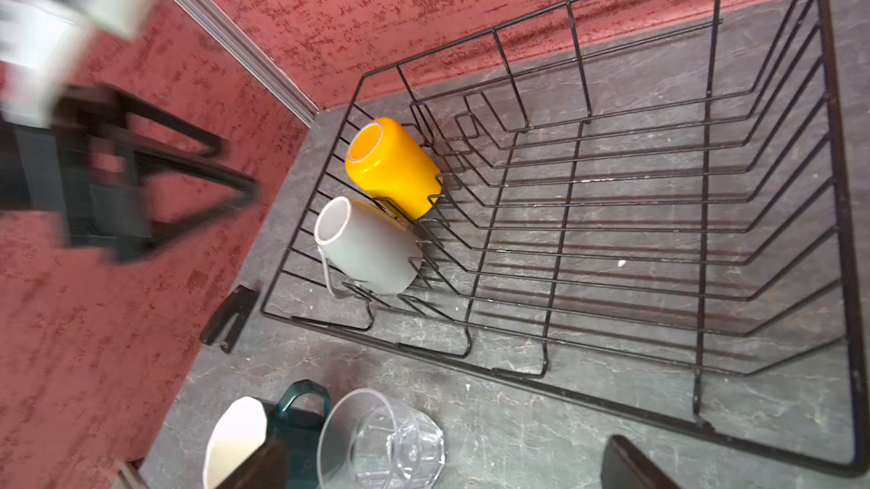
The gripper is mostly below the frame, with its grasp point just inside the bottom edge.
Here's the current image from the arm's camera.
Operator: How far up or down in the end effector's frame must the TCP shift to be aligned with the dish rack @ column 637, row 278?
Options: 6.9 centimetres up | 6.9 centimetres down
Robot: 6.9 centimetres down
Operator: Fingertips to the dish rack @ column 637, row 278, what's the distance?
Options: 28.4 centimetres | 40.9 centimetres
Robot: 28.4 centimetres
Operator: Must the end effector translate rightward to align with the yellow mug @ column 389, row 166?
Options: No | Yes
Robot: No
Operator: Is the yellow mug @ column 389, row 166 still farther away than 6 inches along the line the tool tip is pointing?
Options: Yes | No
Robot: Yes
